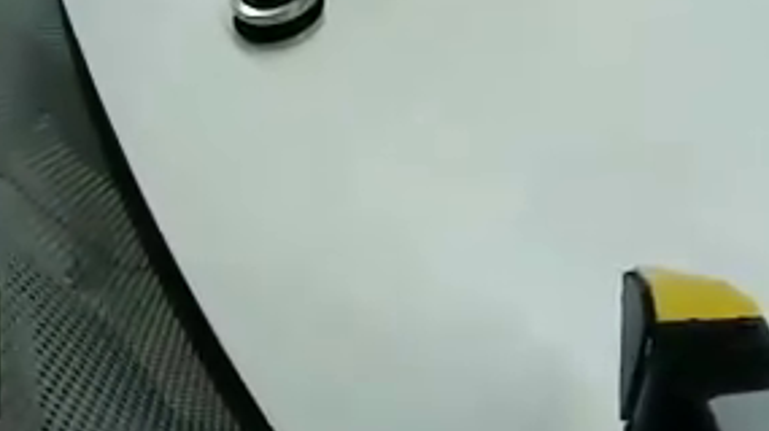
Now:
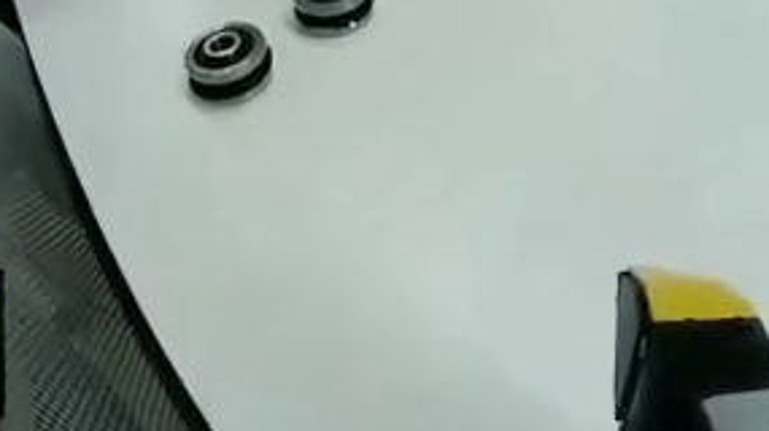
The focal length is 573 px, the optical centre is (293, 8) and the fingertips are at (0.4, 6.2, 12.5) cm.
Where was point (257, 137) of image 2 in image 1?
[305, 83]
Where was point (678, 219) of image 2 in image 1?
[706, 202]
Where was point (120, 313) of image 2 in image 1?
[150, 271]
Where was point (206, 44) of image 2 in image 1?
out of view
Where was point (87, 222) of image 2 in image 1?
[118, 171]
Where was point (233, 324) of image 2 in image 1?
[278, 283]
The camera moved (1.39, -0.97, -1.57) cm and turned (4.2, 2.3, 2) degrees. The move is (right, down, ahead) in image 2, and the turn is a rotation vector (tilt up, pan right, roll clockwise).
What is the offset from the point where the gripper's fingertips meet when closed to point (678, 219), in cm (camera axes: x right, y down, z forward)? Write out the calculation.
Match in image 1: (706, 202)
Lens distortion: too large to triangulate
Depth by eye ≈ 16.6 cm
Right of the camera ≈ 14.2 cm
Down from the camera ≈ 7.8 cm
Offset = (right, down, depth) - fingertips = (14.2, 7.8, 16.6) - (0.4, 6.2, 12.5) = (13.8, 1.6, 4.1) cm
Between the fingers? no
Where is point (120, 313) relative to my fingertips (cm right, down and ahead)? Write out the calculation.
Match in image 1: (150, 271)
Lens distortion: too large to triangulate
Depth by eye ≈ 21.5 cm
Right of the camera ≈ -7.5 cm
Down from the camera ≈ 13.2 cm
Offset = (right, down, depth) - fingertips = (-7.5, 13.2, 21.5) - (0.4, 6.2, 12.5) = (-7.9, 7.0, 9.0) cm
Between the fingers? no
